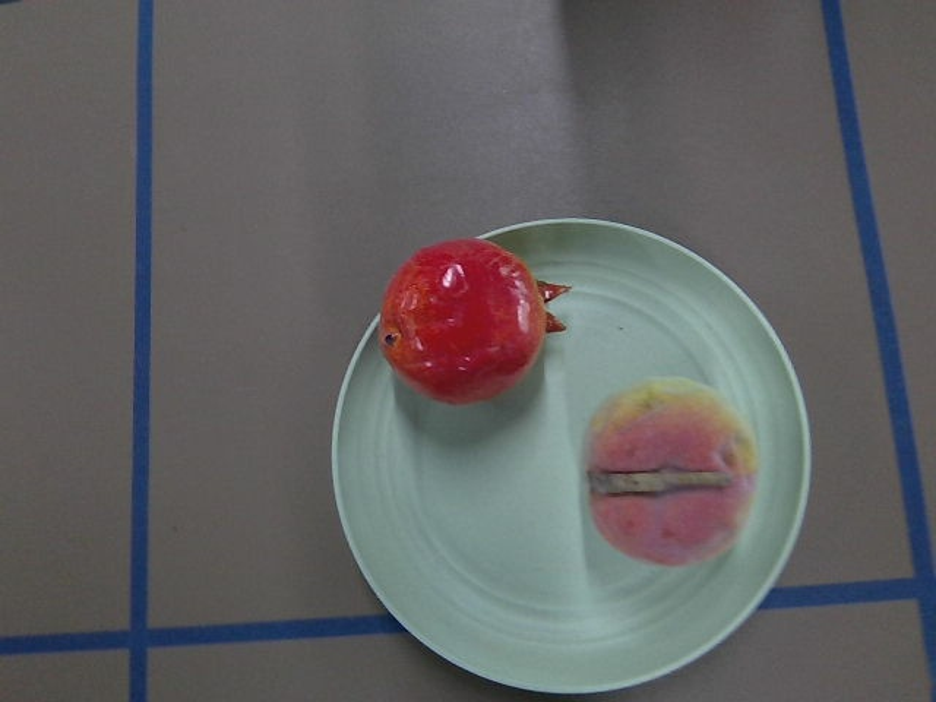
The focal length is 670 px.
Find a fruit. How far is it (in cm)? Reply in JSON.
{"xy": [465, 321], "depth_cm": 29.2}
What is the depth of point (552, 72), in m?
0.388
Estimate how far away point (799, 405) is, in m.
0.314
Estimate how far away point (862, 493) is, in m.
0.334
